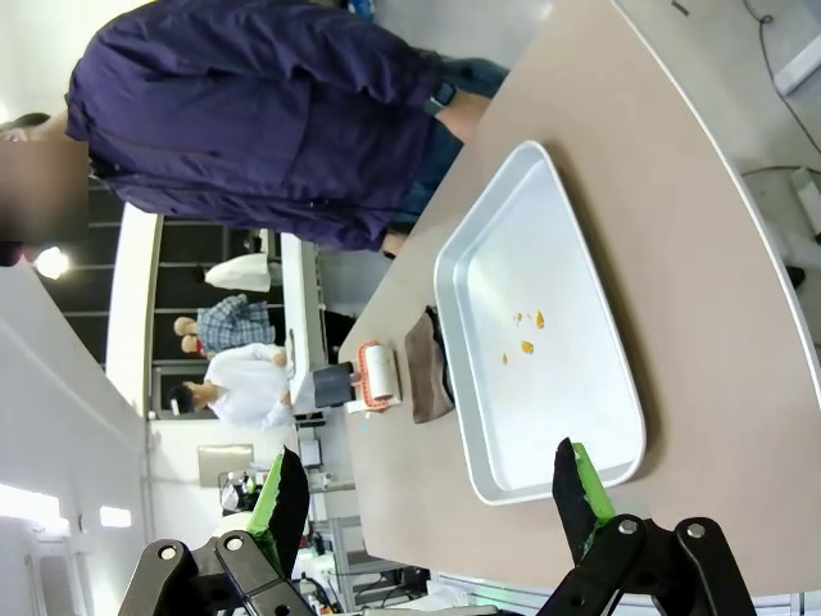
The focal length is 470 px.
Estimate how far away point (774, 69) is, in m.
0.746
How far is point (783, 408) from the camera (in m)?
0.235
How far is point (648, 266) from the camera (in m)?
0.354
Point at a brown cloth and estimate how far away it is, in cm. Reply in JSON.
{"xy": [431, 390], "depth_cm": 74.9}
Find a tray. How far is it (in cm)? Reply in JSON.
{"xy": [515, 266], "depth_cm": 54.0}
